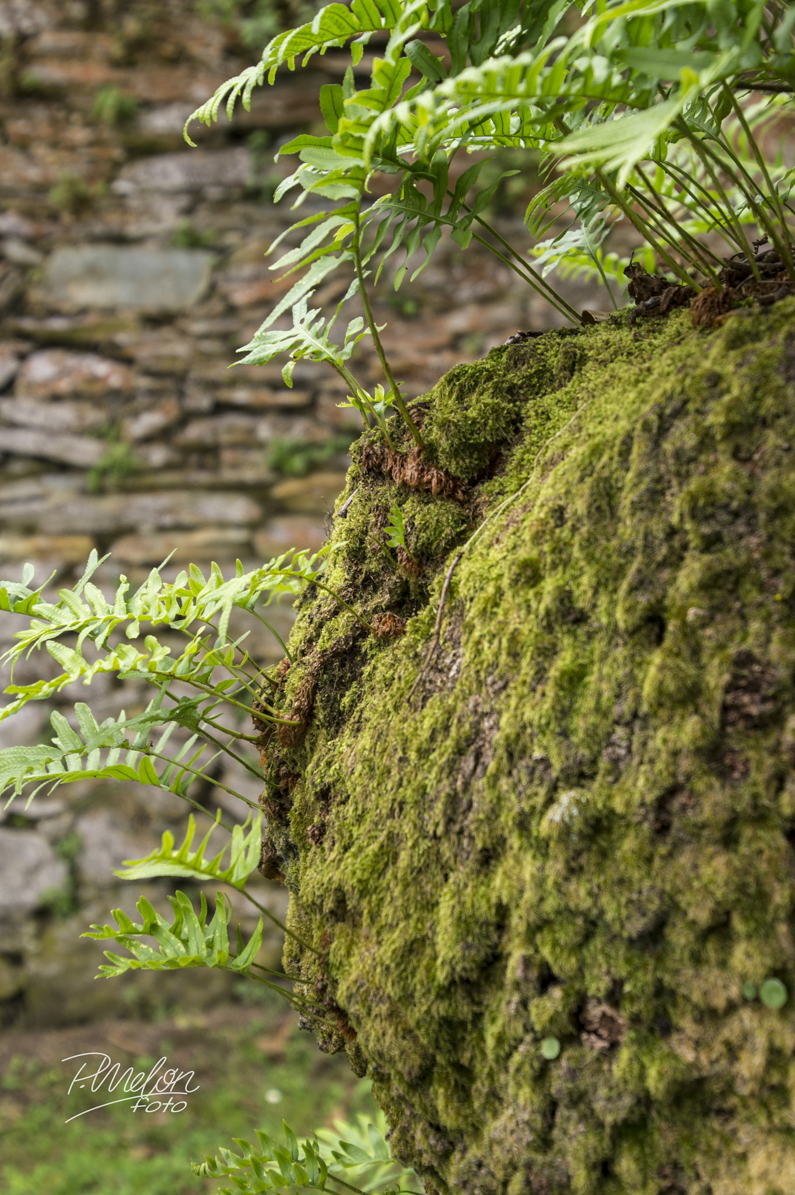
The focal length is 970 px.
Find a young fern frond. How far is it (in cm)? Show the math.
Position in the image: (186, 944)
Edges: (93, 925), (322, 1009)
Size in the image = √((322 - 93)² + (1009 - 925)²) = 244 px
Physical size ≈ 12.8 cm
Distance = focal length × physical size / size in the image = 970 × 12.8 / 244 = 50.9 cm
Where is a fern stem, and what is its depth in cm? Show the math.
Position in the image: (376, 338)
Edges: (357, 209), (421, 451)
Size in the image = √((421 - 357)² + (451 - 209)²) = 250 px
Physical size ≈ 13.7 cm
Distance = focal length × physical size / size in the image = 970 × 13.7 / 250 = 53.2 cm
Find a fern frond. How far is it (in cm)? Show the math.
Position in the image: (197, 860)
Edges: (114, 873), (261, 850)
Size in the image = √((261 - 114)² + (873 - 850)²) = 149 px
Physical size ≈ 6.9 cm
Distance = focal length × physical size / size in the image = 970 × 6.9 / 149 = 44.9 cm
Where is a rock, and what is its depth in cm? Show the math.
Position in the image: (151, 512)
Edges: (46, 516), (257, 507)
Size in the image = √((257 - 46)² + (516 - 507)²) = 211 px
Physical size ≈ 36.9 cm
Distance = focal length × physical size / size in the image = 970 × 36.9 / 211 = 169.6 cm
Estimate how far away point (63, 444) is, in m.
1.691
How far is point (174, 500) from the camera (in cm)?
170.4
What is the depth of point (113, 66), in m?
1.668
